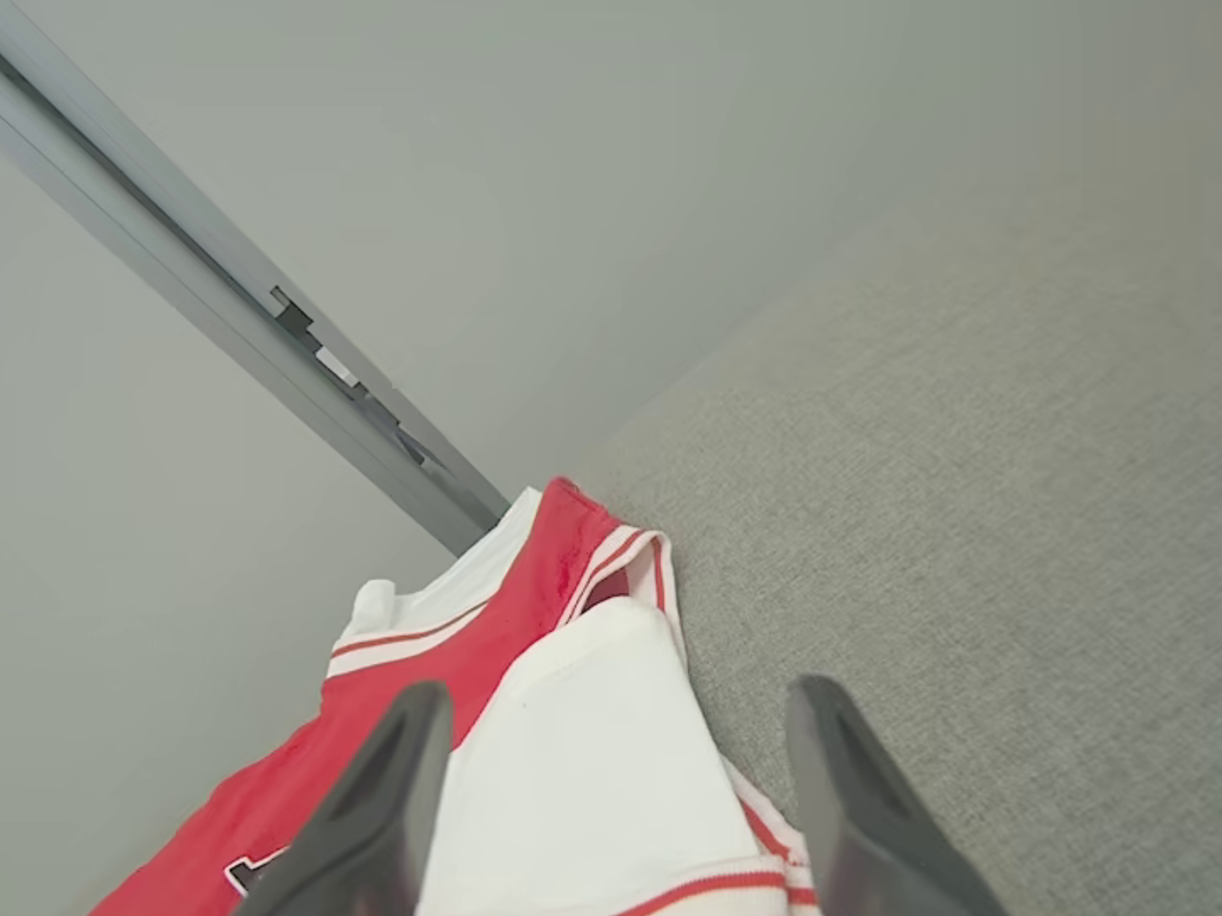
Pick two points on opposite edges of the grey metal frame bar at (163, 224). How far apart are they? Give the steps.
True span ≈ 6.8 cm
Endpoints: (128, 263), (197, 189)
Span in pixels = √((197 - 128)² + (263 - 189)²) = 101 px
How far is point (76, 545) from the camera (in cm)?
68.1
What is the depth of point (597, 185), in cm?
60.6
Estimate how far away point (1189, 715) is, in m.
0.162
